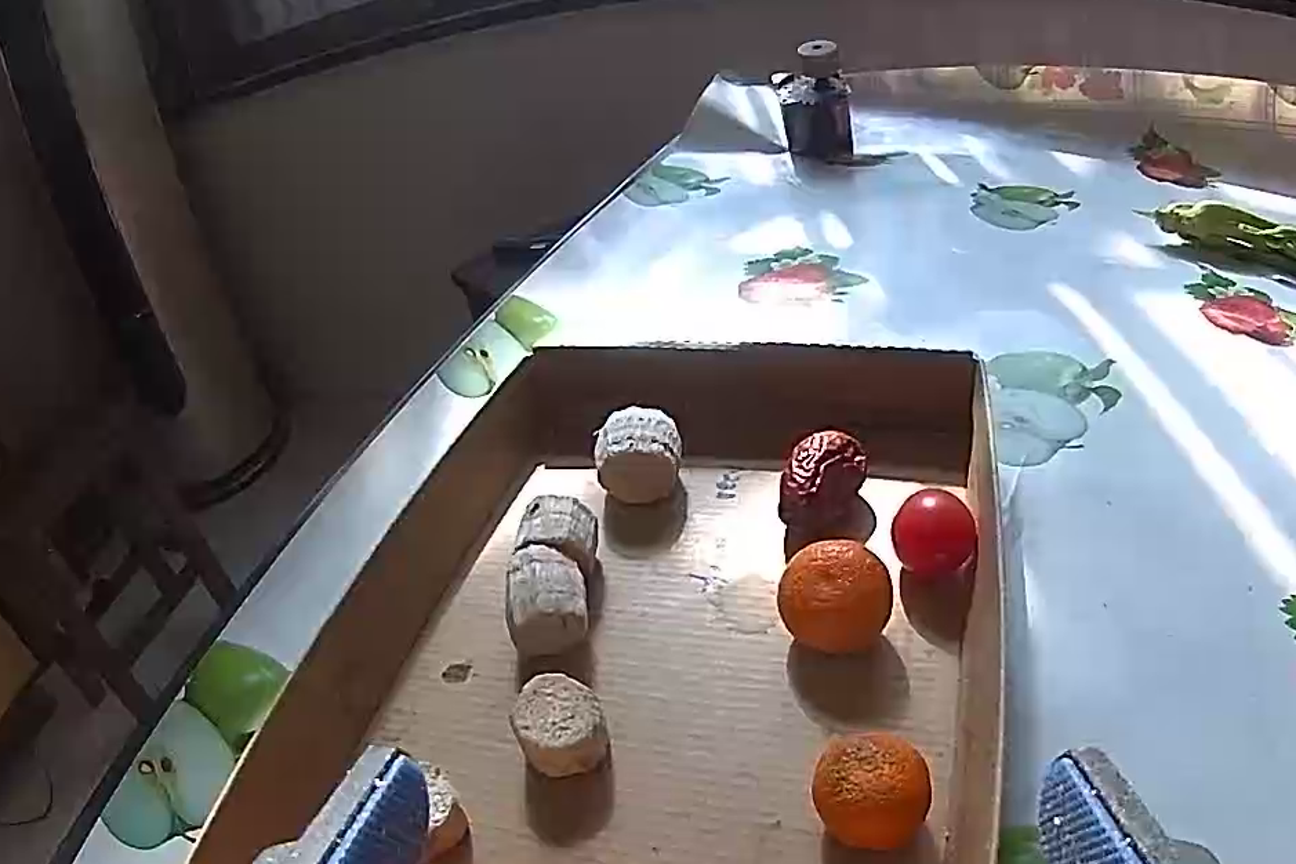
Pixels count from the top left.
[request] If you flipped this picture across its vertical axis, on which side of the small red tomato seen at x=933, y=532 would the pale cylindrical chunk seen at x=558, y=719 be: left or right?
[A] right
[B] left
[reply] A
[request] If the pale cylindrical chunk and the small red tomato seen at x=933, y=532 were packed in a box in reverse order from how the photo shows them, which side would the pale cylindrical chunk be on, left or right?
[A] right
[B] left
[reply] A
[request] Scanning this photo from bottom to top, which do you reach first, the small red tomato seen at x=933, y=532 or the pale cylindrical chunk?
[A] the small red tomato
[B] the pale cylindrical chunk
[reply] B
